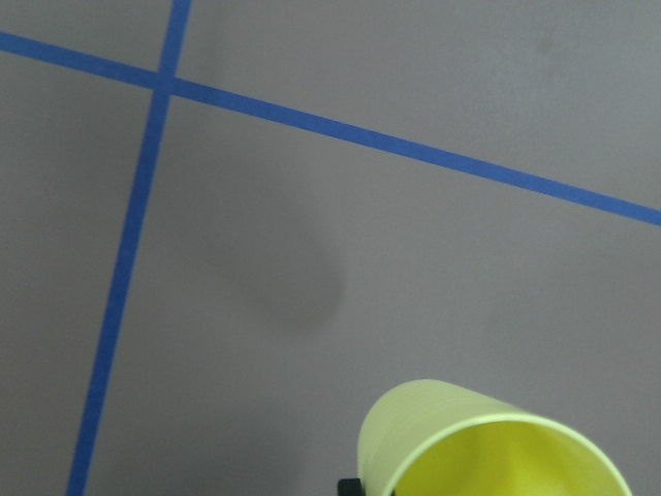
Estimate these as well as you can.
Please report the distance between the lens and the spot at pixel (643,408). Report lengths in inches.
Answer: ~12.9 inches
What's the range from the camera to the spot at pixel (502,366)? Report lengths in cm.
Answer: ~31.0 centimeters
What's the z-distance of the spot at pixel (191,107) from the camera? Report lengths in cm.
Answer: ~27.6 centimeters
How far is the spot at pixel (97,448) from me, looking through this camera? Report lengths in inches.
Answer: ~10.8 inches
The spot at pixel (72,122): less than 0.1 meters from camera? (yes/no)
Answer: No
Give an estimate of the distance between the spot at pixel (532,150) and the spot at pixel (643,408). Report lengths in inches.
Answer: ~7.6 inches
